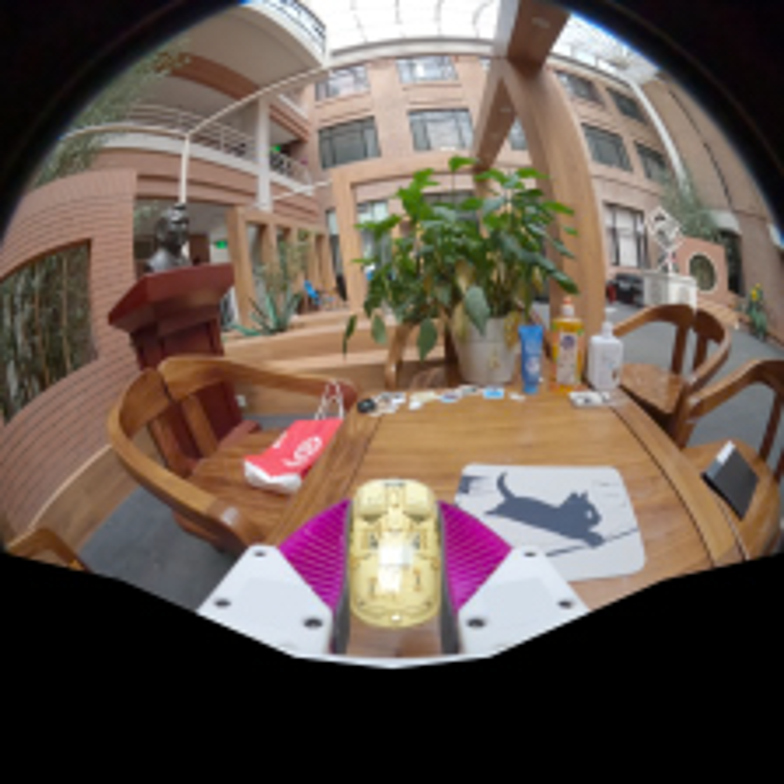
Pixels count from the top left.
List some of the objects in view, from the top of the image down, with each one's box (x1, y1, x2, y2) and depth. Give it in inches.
1. dark bust statue: [144, 203, 189, 273], 42.2 in
2. red wooden pedestal: [108, 266, 256, 462], 45.9 in
3. orange liquid bottle: [550, 298, 584, 392], 23.1 in
4. white pump bottle: [588, 312, 623, 392], 23.1 in
5. blue tube: [518, 326, 542, 396], 24.3 in
6. wooden chair: [108, 357, 329, 553], 17.3 in
7. red and white bag: [245, 382, 343, 494], 29.1 in
8. cat print placemat: [455, 466, 644, 581], 11.9 in

